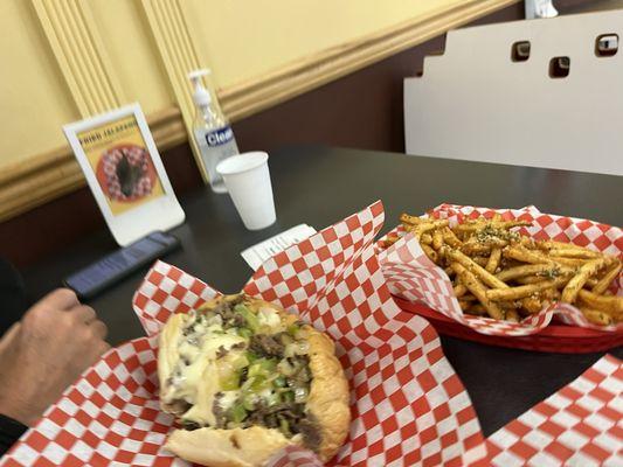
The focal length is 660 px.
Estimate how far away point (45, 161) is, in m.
0.896
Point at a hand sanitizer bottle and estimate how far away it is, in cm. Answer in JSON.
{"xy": [210, 132], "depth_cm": 90.0}
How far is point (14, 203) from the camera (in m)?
0.890
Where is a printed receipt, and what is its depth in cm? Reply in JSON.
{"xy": [276, 245], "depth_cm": 75.9}
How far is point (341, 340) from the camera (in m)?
0.590
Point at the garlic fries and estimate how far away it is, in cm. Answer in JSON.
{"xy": [516, 270], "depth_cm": 59.0}
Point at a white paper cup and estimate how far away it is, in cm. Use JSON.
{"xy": [250, 188], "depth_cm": 78.4}
